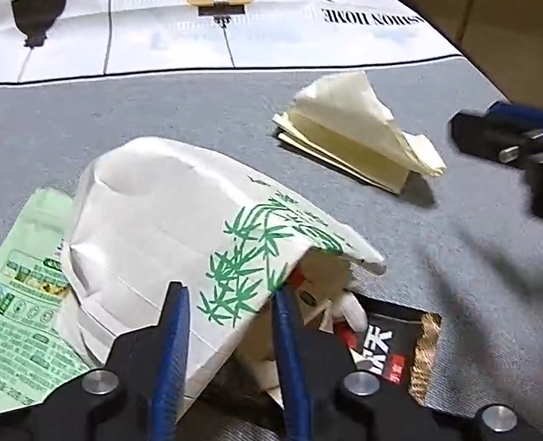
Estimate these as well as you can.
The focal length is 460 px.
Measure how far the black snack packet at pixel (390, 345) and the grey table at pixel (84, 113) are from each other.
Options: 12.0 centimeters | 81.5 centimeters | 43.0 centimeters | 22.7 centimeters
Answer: 22.7 centimeters
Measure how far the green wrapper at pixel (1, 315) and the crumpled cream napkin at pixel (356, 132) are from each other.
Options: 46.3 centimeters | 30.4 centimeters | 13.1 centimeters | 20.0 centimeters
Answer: 20.0 centimeters
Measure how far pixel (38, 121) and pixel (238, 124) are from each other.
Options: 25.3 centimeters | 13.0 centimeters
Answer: 13.0 centimeters
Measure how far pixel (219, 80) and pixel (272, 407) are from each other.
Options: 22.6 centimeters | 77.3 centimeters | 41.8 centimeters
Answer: 22.6 centimeters
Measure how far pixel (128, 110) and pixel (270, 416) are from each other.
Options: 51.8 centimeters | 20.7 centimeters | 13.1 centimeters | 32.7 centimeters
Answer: 20.7 centimeters
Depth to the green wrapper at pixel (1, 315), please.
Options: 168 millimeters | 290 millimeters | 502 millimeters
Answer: 168 millimeters
